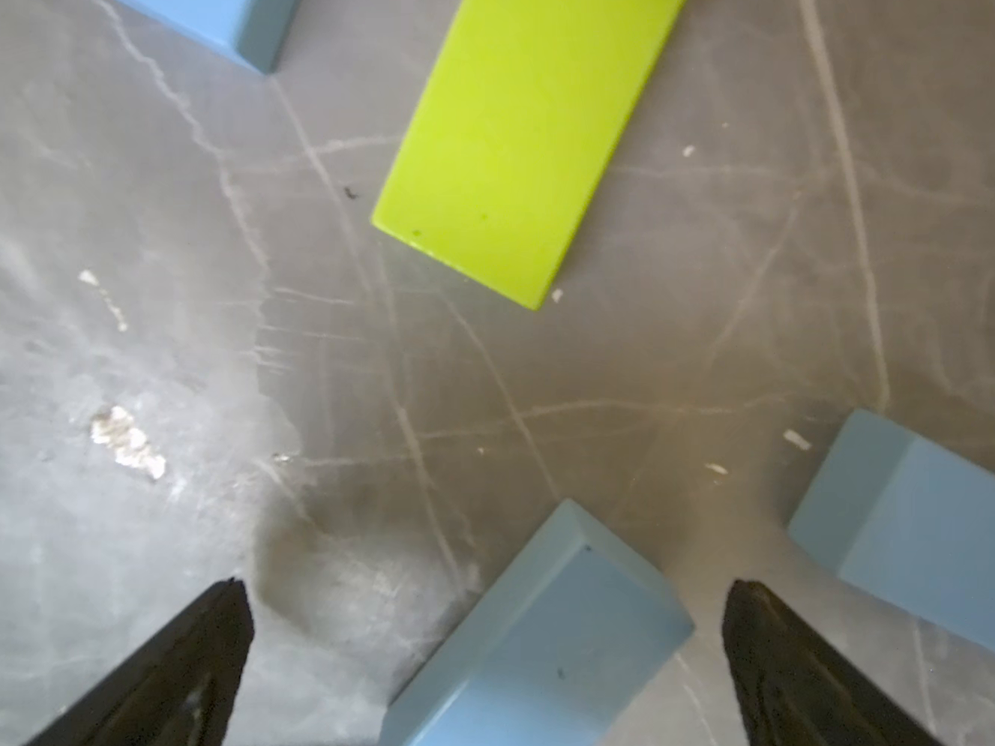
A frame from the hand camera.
For alignment with the light blue block located at (544, 641), is a rightward move of the end effector required?
yes
